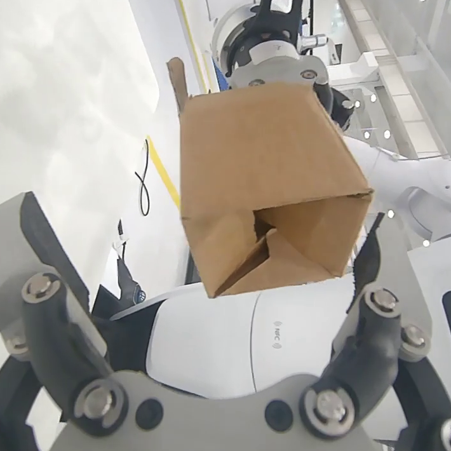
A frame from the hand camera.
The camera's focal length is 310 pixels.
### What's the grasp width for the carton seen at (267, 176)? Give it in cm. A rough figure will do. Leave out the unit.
8

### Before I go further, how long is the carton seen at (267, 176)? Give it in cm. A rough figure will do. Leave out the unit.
12

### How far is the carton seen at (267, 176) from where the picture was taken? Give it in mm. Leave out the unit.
135

